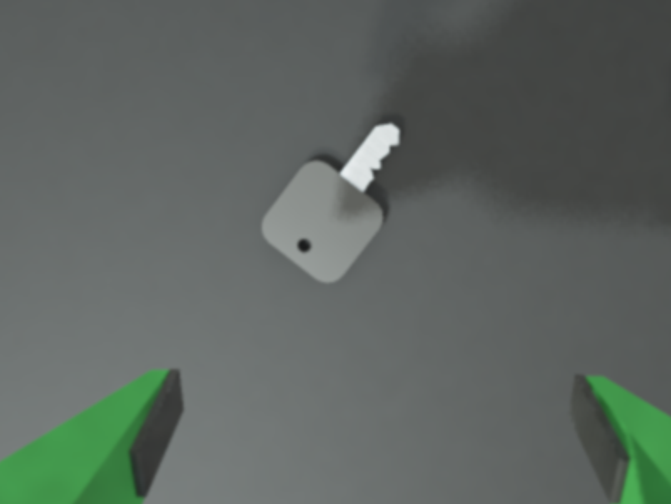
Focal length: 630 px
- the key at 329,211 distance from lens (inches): 6.7
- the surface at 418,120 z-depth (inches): 6.7
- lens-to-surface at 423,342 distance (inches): 6.9
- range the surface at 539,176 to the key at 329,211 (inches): 2.3
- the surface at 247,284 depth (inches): 7.1
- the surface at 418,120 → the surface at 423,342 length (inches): 2.4
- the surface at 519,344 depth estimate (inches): 6.8
